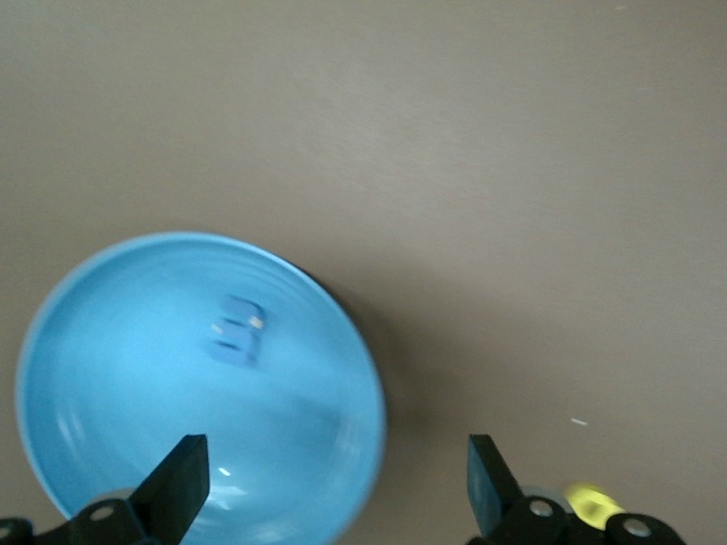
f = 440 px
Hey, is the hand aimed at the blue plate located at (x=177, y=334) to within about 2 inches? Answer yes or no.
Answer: no
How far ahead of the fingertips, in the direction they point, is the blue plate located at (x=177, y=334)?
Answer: About 86 millimetres.
